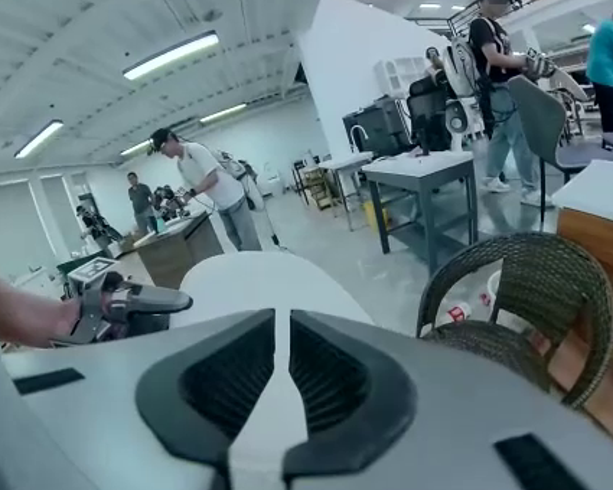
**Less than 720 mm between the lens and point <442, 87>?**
no

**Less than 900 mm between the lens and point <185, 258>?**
no

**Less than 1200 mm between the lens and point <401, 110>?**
no

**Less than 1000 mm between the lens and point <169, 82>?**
no

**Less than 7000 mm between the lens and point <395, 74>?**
yes

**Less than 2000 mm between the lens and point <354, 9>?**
no

